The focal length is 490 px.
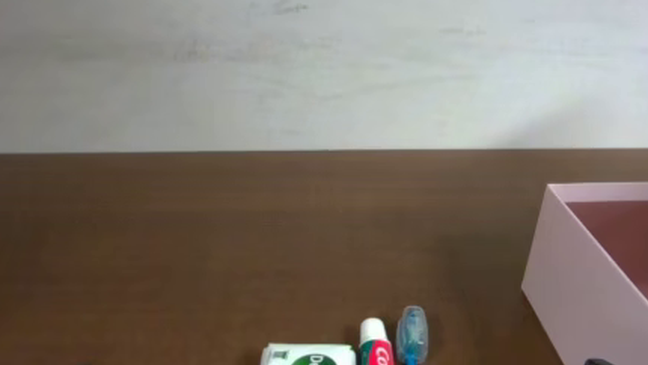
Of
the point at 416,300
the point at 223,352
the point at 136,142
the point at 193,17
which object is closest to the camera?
the point at 223,352

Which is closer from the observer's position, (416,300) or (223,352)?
(223,352)

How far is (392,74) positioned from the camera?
0.58 meters

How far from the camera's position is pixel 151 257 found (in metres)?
0.42

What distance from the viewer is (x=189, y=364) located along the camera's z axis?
31.5cm

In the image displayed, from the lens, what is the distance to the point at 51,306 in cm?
36.8

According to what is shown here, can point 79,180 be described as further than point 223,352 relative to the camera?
Yes

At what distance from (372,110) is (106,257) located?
0.34 meters

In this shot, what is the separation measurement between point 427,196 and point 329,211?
0.11 m

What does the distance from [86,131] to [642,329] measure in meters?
0.60

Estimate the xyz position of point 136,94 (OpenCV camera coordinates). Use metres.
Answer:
(-0.219, -0.102, 0.589)

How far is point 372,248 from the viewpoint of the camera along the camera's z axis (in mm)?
430

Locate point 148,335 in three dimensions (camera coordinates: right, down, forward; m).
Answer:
(-0.122, 0.107, 0.340)

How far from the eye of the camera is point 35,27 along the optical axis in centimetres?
55.5

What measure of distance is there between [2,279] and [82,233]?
77 millimetres

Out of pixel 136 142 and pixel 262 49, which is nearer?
pixel 262 49

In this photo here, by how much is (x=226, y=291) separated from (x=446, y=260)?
185 millimetres

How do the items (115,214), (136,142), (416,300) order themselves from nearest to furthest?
(416,300) < (115,214) < (136,142)

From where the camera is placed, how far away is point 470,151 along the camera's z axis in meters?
0.62

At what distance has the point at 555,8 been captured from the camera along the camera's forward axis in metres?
0.55

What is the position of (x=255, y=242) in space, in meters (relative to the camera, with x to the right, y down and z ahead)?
(-0.061, 0.054, 0.440)

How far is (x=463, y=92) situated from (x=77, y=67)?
17.64 inches

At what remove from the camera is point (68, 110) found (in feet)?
1.96
